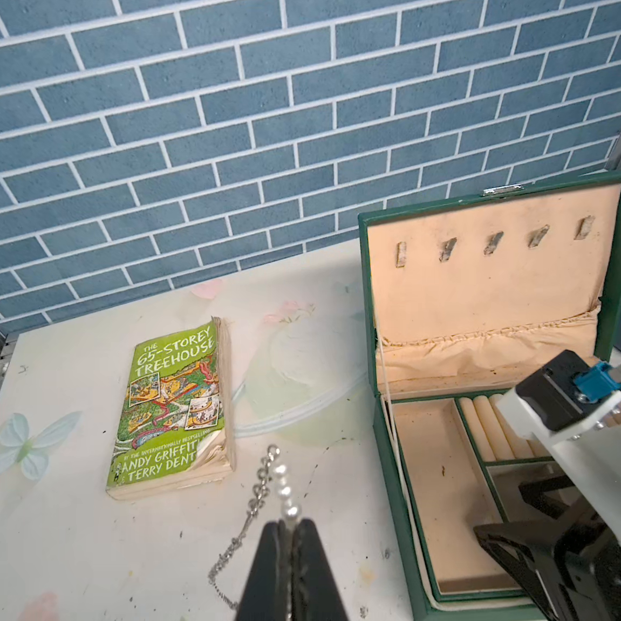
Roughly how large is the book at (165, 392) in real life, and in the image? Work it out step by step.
Real size ≈ 19.3 cm
Edge pixels: (163, 336), (171, 488)
Apparent size = sqrt((171 - 163)^2 + (488 - 336)^2) = 152 px
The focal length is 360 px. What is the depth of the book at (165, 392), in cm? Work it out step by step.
Distance from the camera = focal length * real size / apparent size = 360 * 19.3 / 152 = 45.7 cm
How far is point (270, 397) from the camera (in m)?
0.450
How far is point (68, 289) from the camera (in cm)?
60.5
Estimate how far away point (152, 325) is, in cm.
57.0
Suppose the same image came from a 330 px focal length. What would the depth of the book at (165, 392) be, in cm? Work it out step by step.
Distance from the camera = focal length * real size / apparent size = 330 * 19.3 / 152 = 41.9 cm
